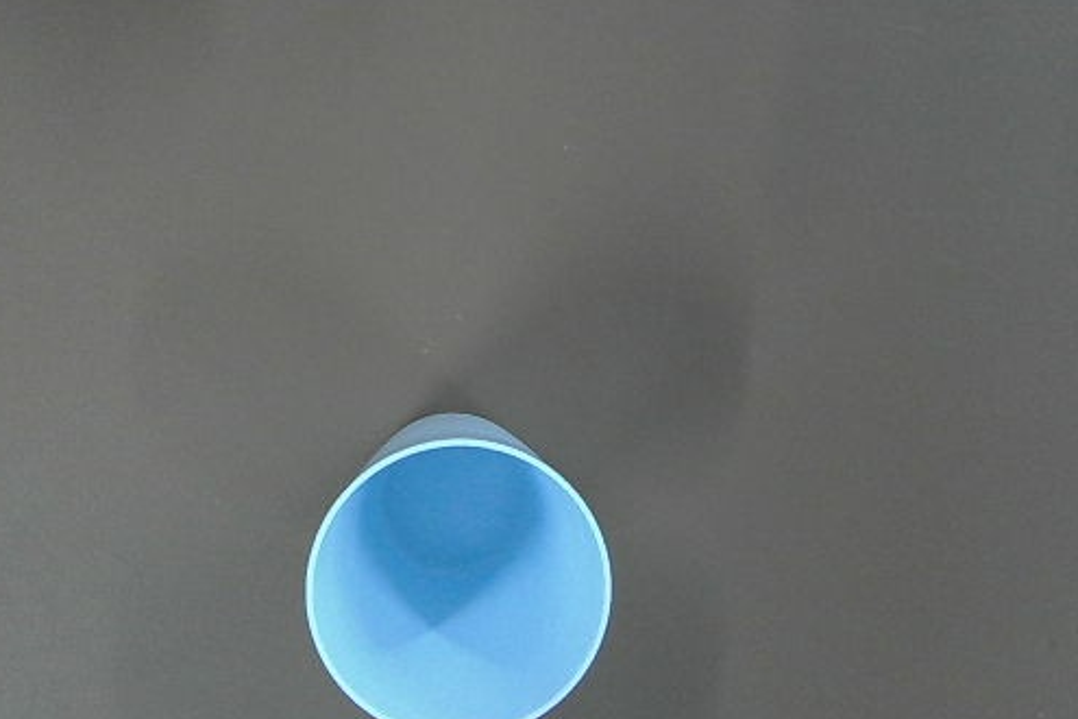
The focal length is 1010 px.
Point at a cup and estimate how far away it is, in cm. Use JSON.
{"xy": [456, 580], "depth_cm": 33.5}
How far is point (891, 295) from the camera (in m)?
0.34
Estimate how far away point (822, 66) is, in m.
0.34
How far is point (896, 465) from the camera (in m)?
0.34
